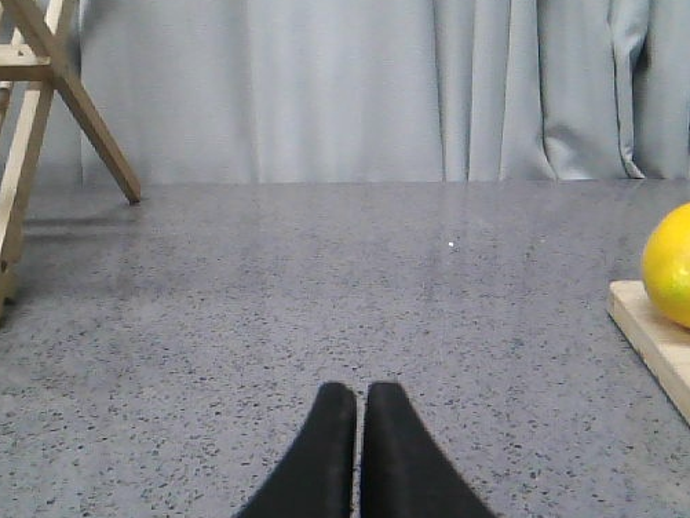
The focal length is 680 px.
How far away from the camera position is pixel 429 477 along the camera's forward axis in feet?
0.262

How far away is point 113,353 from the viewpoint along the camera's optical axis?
14.41 inches

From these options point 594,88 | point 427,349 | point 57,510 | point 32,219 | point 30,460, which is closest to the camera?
point 57,510

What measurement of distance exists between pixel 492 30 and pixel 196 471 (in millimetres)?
522

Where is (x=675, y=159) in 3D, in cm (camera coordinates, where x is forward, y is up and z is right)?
(69.1, 10.3, 33.9)

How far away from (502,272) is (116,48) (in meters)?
0.433

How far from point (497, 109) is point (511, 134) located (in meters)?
0.029

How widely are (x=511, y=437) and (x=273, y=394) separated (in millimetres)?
110

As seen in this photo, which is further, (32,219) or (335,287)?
(32,219)

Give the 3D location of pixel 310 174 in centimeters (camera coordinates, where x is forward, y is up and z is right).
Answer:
(71.2, 8.9, -3.6)

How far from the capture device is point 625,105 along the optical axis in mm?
660

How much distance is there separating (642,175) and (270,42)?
1.325 ft

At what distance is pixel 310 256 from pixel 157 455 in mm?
234

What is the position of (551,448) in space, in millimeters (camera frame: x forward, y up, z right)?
(280, -77, 84)

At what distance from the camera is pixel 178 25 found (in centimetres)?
65.1

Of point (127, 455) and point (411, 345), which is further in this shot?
point (411, 345)

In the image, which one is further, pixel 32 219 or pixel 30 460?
pixel 32 219

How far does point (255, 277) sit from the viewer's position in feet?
1.514

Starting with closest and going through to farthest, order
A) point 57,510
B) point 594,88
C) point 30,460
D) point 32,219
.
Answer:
1. point 57,510
2. point 30,460
3. point 32,219
4. point 594,88

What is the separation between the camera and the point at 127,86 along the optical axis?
2.196 feet

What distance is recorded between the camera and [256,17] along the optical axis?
0.656 meters

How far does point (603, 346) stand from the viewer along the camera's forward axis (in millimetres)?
360

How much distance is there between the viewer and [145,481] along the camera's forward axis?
0.880 ft
